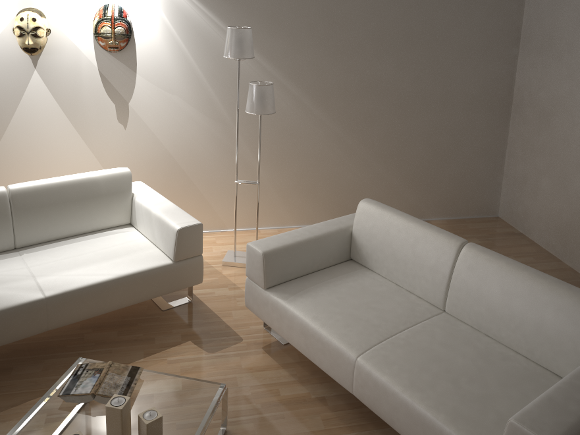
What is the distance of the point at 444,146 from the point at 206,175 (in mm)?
2022

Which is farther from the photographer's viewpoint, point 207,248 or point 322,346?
point 207,248

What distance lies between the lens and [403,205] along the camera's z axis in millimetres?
5003

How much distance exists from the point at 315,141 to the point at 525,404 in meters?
2.68

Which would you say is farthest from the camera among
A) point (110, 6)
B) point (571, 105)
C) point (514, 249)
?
point (514, 249)

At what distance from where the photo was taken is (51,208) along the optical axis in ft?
11.5

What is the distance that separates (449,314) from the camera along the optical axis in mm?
2953

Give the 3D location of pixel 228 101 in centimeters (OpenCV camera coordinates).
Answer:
(-47, -88, 433)

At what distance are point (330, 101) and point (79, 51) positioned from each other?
190cm

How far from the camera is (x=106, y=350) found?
3.27m

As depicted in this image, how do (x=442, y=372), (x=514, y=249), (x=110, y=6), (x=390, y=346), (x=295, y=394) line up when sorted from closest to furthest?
(x=442, y=372) < (x=390, y=346) < (x=295, y=394) < (x=110, y=6) < (x=514, y=249)

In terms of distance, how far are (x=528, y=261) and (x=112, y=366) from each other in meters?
3.13

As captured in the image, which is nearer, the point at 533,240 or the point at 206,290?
the point at 206,290

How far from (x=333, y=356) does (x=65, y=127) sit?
263 centimetres

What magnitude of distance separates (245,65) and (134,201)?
132cm

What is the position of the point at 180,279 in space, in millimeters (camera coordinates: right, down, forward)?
(-633, 349, 3456)

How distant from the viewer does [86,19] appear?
3.90m

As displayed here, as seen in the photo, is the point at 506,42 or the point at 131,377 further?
the point at 506,42

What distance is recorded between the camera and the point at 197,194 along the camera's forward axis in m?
4.57

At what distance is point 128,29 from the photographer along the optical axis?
12.9ft

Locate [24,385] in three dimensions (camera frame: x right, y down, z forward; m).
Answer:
(-1.28, 0.79, 3.00)

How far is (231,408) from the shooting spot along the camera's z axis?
114 inches

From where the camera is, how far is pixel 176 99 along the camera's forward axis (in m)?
4.25
